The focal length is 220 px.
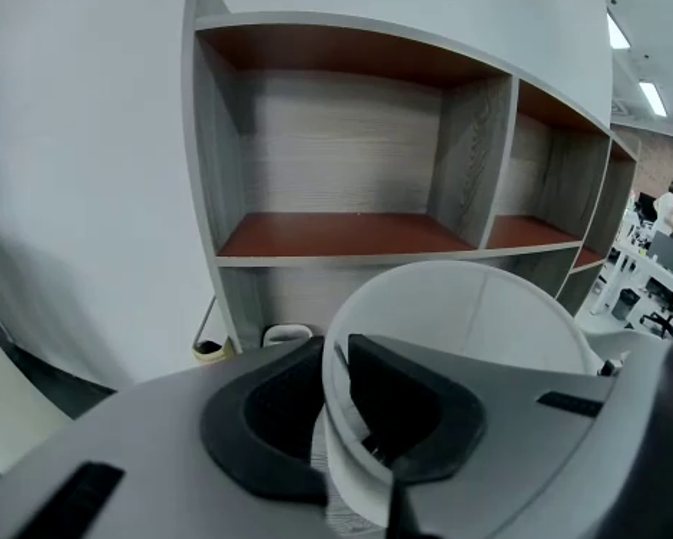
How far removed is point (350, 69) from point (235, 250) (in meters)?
0.263

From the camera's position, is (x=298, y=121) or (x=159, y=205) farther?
(x=159, y=205)

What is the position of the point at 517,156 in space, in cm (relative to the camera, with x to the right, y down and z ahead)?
(35.7, -20.5, 31.3)

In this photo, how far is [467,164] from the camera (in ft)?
0.772

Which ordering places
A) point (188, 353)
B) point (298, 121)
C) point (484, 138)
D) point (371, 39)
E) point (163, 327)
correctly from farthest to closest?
point (188, 353) → point (163, 327) → point (298, 121) → point (484, 138) → point (371, 39)

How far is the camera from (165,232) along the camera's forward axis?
301 millimetres

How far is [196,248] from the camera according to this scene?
1.062 ft

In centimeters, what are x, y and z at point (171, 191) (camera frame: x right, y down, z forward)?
(-25.4, -11.2, 26.7)

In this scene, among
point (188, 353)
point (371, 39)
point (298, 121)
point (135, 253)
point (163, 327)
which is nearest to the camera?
point (371, 39)

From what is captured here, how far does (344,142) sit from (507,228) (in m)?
0.314

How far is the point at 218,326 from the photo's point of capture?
0.876ft

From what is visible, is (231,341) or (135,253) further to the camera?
(135,253)

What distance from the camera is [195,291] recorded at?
370 mm

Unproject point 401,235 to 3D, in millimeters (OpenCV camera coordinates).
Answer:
(83, -41, 265)

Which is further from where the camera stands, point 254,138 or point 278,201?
point 278,201

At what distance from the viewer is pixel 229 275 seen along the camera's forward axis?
245mm

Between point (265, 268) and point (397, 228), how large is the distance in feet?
0.739

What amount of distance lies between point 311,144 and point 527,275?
0.559 m

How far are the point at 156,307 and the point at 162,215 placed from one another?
8.58 inches

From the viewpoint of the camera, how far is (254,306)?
1.213ft

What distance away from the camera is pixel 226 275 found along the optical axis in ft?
0.769

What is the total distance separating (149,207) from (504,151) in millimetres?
498

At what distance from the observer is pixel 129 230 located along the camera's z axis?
11.27 inches
